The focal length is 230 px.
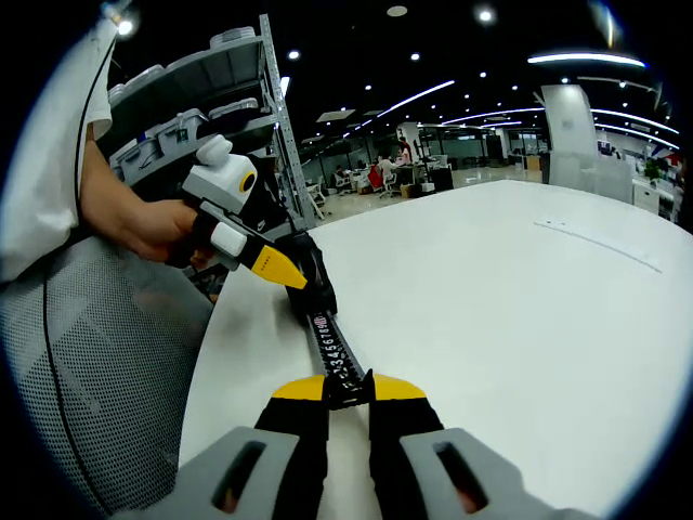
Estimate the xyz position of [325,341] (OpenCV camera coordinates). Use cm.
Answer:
(-1.8, 5.3, 15.9)

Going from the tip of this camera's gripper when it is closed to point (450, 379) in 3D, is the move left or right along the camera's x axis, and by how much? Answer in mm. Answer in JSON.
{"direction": "right", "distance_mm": 65}

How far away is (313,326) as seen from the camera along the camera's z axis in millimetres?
186

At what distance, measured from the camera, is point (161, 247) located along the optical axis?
0.631 feet

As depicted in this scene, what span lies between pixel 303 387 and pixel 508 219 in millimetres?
468

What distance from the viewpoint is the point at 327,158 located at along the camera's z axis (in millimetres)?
5607

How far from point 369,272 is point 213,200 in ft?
0.707

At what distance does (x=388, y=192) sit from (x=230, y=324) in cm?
506.4

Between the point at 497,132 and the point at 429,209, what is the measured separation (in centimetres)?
687.4

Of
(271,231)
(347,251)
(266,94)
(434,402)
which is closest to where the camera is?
(434,402)

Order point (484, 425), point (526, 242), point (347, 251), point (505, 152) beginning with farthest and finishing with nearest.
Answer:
1. point (505, 152)
2. point (347, 251)
3. point (526, 242)
4. point (484, 425)

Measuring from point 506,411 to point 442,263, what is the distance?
0.212 metres

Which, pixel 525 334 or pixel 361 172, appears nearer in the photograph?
pixel 525 334

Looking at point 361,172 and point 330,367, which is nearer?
point 330,367

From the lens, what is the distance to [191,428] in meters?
0.121

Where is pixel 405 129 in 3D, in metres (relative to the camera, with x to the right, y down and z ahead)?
(1.500, -3.775, 5.259)

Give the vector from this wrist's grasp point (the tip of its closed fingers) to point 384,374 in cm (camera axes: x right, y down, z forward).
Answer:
(2.2, 1.6, 3.0)

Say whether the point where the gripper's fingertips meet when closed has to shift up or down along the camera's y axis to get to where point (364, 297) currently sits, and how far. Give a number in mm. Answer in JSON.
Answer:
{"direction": "up", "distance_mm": 29}

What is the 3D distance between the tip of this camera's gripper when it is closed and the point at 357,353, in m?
0.056

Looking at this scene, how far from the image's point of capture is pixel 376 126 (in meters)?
5.412

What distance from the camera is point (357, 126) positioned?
5412 millimetres

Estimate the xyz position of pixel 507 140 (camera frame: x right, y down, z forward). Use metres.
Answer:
(4.484, -3.668, 4.623)

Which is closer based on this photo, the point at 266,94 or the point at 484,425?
the point at 484,425

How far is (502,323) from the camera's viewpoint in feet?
0.531

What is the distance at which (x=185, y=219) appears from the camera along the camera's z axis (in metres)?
0.188

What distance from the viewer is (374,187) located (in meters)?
5.210

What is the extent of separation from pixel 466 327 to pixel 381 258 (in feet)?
0.622
